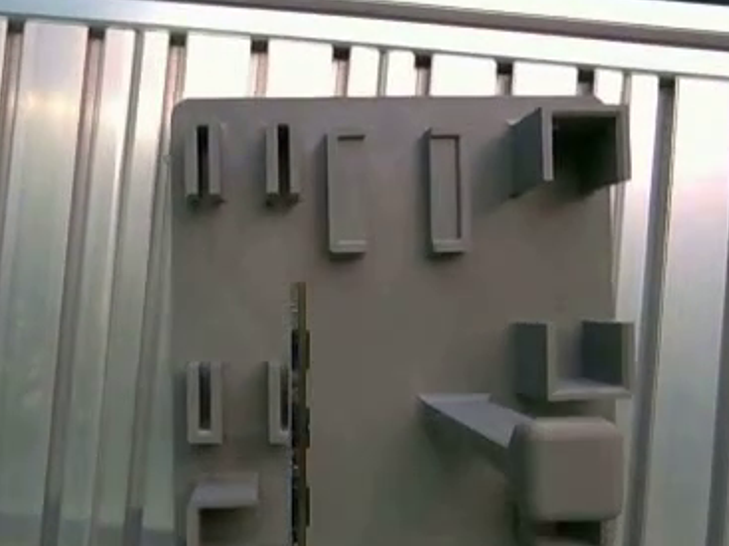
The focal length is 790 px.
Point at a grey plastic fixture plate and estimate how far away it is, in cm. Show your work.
Location: (441, 223)
Edges: (171, 332), (628, 328)
Apparent size = √((628 - 171)² + (332 - 328)²) = 457 px
Actual size ≈ 20.1 cm
Distance from the camera = focal length · actual size / apparent size = 790 · 20.1 / 457 = 34.7 cm
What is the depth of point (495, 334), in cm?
36.9
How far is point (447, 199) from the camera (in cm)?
36.2
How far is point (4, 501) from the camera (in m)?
0.374
